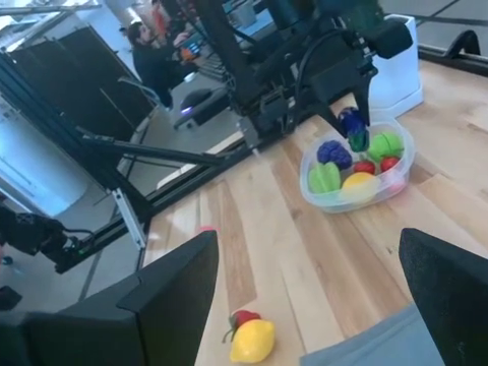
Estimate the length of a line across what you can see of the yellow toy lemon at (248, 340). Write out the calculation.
Real span ≈ 4.7 cm
Edge pixels: (233, 339), (274, 343)
Span in the image = sqrt((274 - 233)^2 + (343 - 339)^2) = 41 px
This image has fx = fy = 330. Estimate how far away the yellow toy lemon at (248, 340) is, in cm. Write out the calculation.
Distance from the camera = focal length * real span / span in the image = 330 * 4.7 / 41 = 37.8 cm
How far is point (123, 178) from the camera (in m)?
0.753
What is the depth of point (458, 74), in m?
0.600
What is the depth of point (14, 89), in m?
0.620
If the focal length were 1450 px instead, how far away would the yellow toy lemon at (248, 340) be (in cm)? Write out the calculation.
Distance from the camera = focal length * real span / span in the image = 1450 * 4.7 / 41 = 166.2 cm
